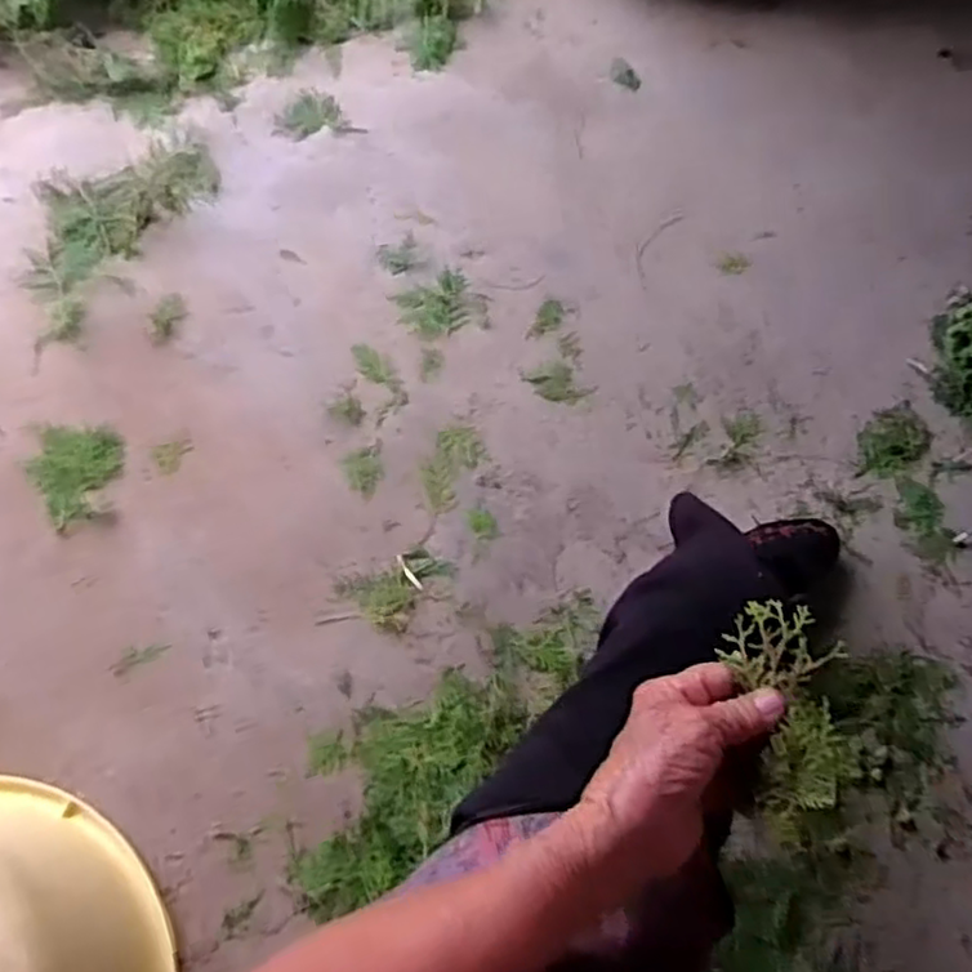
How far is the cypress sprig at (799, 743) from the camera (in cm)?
44.1
